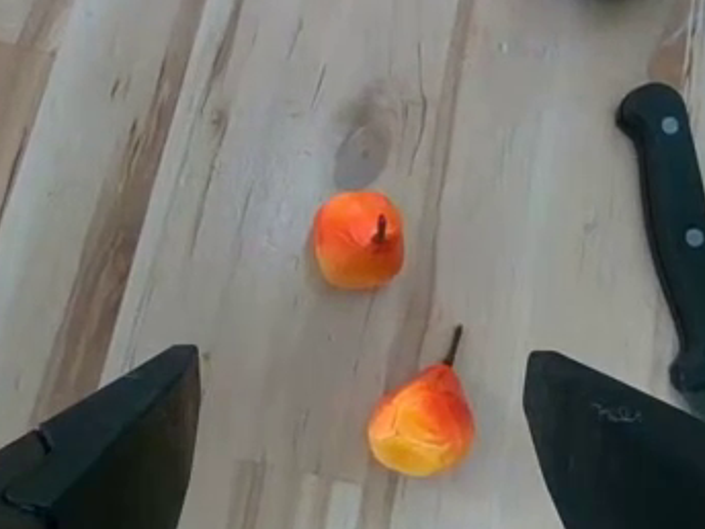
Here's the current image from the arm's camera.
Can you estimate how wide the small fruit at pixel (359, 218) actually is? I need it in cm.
roughly 2.7 cm
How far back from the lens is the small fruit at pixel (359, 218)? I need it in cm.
The depth is 19.8 cm.
